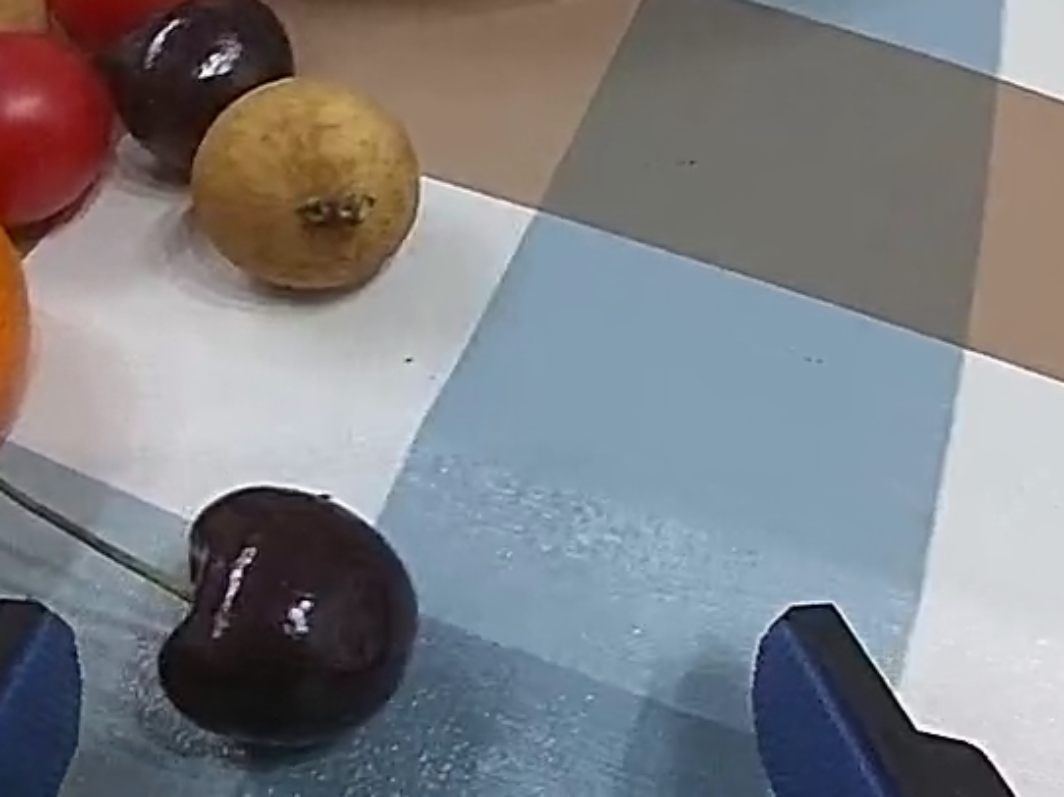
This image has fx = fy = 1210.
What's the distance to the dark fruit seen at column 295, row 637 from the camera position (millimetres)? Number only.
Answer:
115
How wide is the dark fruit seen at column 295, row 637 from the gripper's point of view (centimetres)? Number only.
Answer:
2.3
